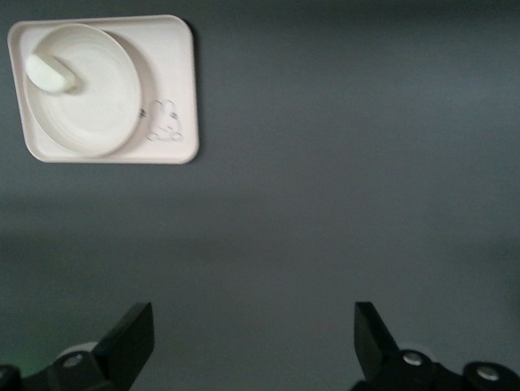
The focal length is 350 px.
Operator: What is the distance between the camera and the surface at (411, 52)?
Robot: 47.1 centimeters.
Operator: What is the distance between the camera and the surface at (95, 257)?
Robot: 62.8 centimeters.
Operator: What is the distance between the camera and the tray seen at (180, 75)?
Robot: 52.6 centimeters.
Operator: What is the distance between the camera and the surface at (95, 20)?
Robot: 53.0 centimeters.
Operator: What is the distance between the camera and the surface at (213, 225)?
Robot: 57.8 centimeters.
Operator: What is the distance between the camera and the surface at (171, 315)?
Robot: 63.3 centimeters.
